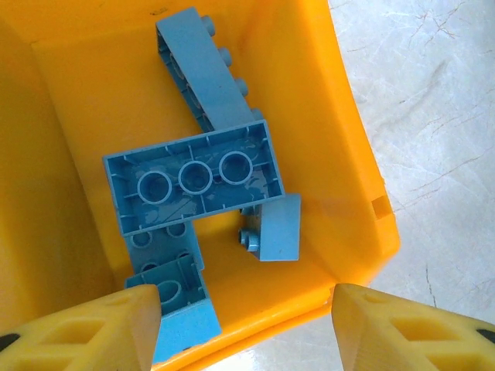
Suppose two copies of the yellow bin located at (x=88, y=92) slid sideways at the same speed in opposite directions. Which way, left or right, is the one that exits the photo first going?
Left
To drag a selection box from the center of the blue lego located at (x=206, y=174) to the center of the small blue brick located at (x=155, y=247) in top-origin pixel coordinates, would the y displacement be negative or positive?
Positive
